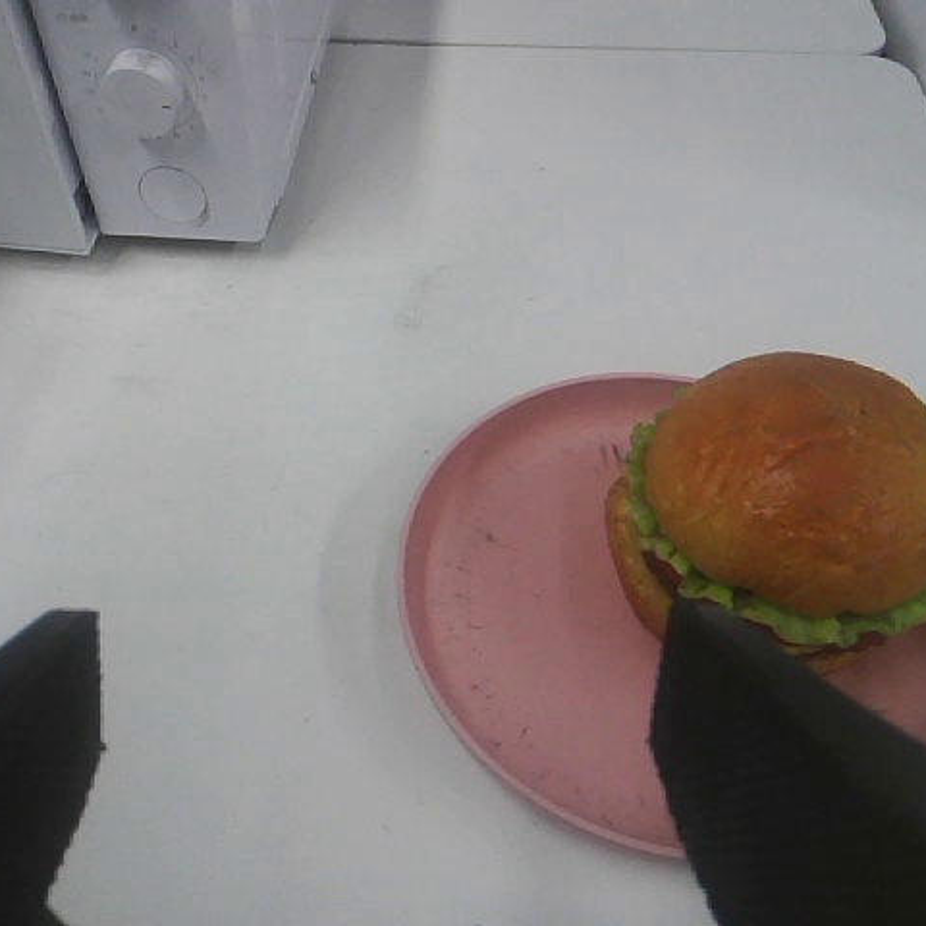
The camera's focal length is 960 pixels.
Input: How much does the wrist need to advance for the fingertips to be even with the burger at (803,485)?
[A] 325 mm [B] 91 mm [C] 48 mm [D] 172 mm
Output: [D] 172 mm
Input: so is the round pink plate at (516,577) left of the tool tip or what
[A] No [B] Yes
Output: [A] No
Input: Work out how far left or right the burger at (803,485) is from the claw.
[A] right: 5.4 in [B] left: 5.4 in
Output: [A] right: 5.4 in
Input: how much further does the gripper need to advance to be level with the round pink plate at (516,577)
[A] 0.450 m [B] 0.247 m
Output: [B] 0.247 m
